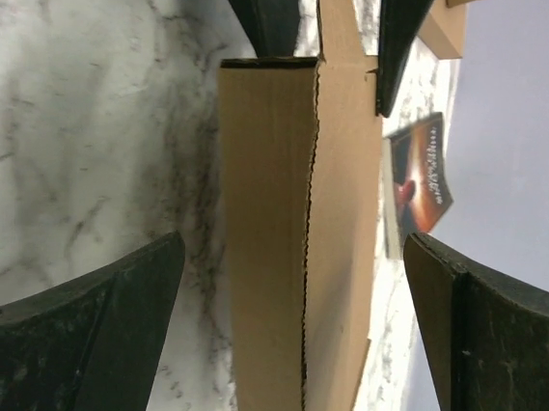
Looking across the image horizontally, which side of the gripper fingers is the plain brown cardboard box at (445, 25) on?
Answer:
right
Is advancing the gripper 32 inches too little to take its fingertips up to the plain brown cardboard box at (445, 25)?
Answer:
no
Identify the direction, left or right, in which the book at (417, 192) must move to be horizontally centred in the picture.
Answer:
left
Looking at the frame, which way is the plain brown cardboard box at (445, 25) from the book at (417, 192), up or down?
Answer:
up
